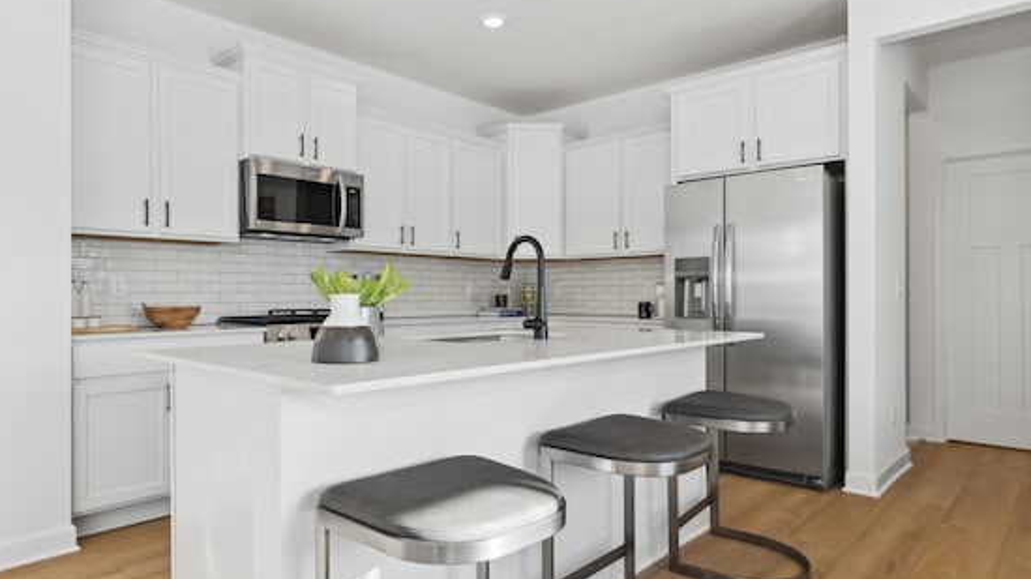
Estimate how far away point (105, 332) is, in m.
3.16
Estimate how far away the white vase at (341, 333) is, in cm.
170.0
